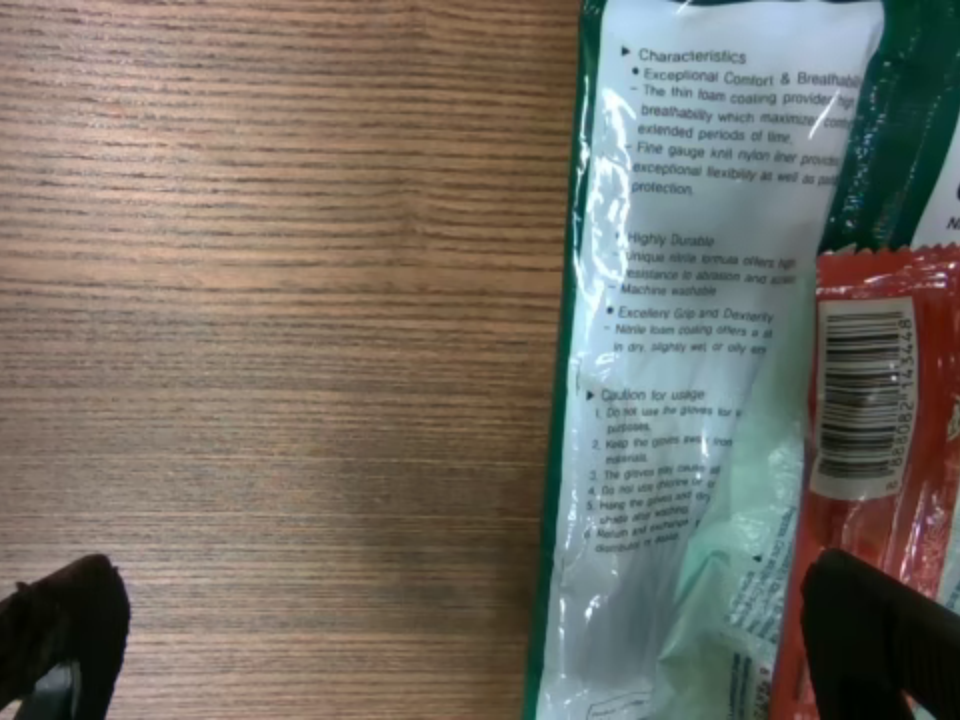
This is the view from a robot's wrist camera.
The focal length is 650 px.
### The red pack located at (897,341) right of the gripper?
Yes

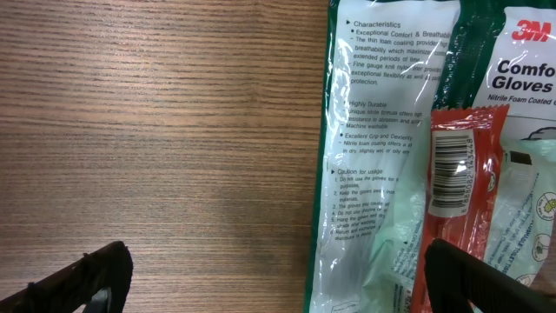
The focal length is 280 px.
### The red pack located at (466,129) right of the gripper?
Yes

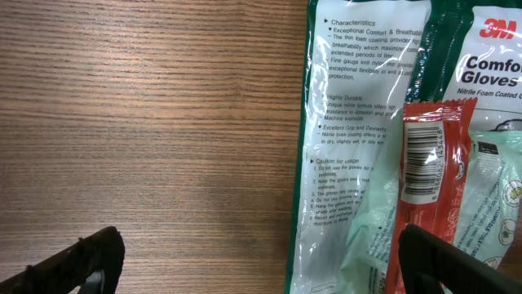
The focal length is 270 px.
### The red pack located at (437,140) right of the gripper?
Yes

